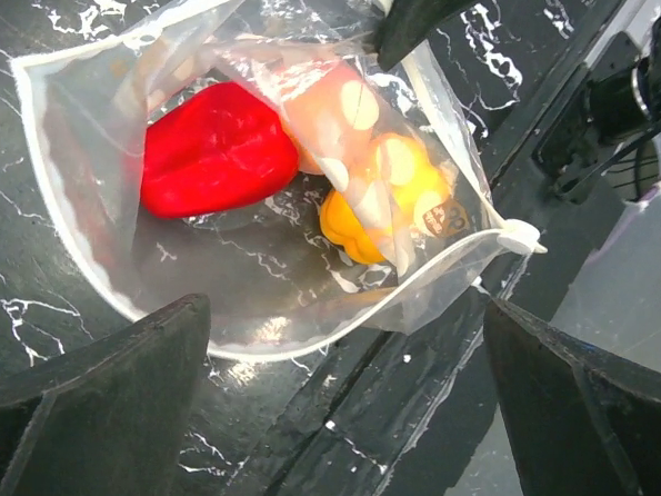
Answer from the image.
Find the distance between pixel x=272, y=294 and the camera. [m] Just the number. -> 0.342
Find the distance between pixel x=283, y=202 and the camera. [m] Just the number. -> 0.351
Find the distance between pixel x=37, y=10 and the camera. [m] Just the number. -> 0.310
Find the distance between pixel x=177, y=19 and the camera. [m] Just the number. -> 0.152
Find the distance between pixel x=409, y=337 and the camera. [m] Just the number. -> 0.376
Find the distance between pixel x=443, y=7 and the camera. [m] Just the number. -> 0.175
